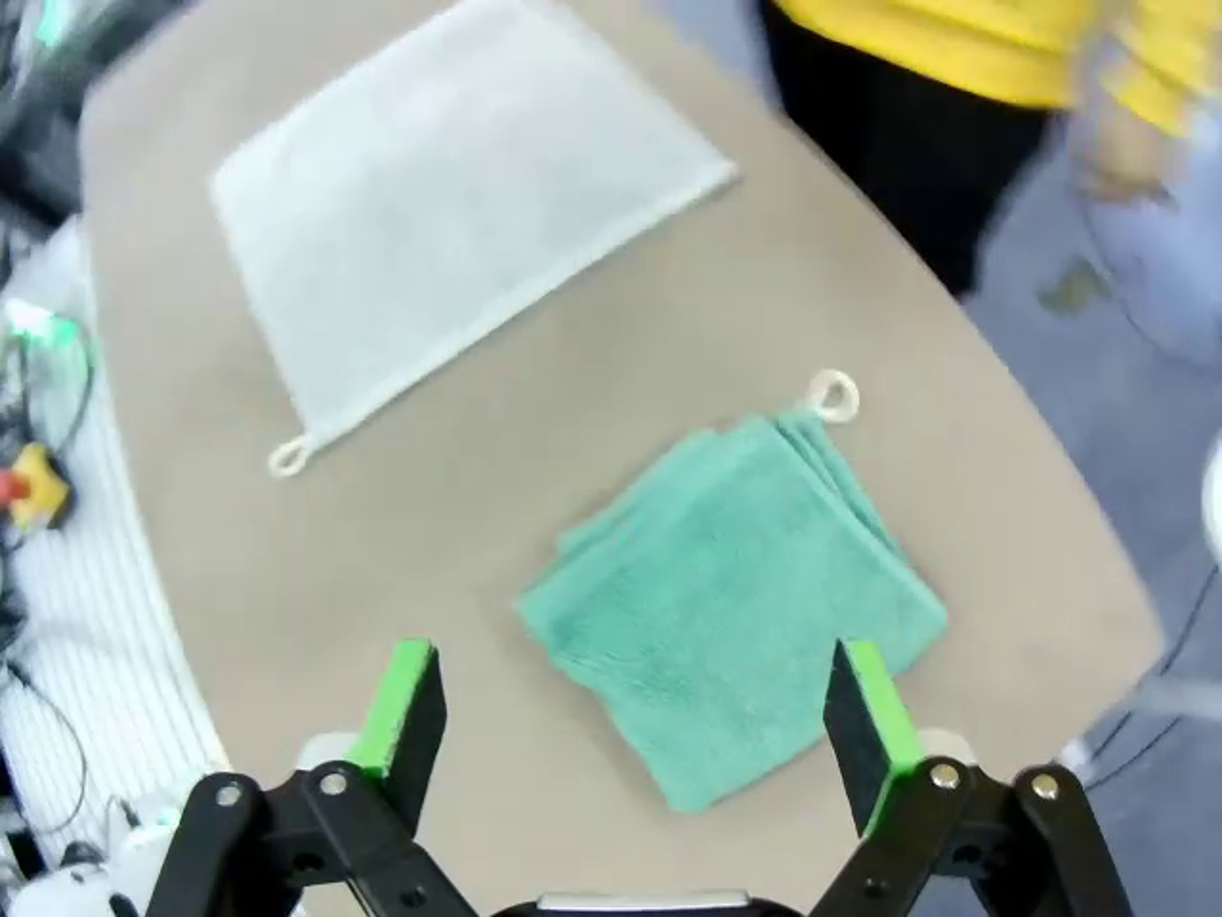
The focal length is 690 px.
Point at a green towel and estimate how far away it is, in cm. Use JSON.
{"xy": [697, 602], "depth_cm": 37.7}
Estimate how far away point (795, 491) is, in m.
0.392
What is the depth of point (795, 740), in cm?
34.7
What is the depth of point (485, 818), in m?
0.391
